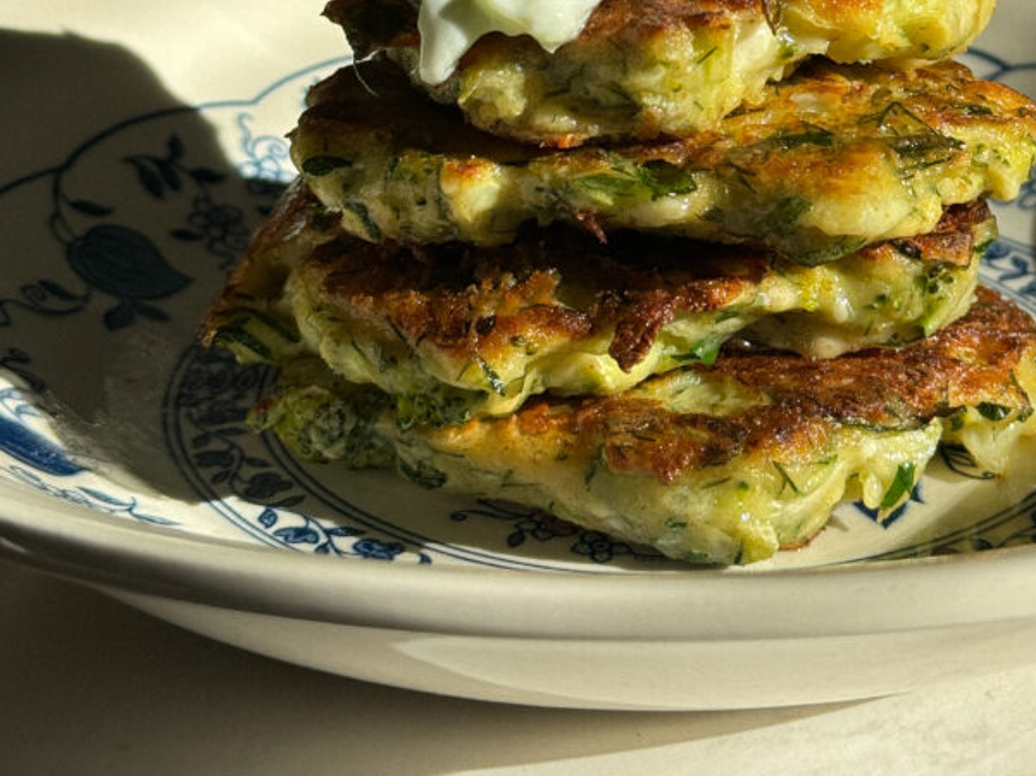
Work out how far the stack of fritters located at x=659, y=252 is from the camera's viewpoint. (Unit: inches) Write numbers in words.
Fourteen inches
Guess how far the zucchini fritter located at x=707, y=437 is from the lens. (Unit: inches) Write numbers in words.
Fourteen inches
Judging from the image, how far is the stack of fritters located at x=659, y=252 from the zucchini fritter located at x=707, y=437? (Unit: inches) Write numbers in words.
One inch
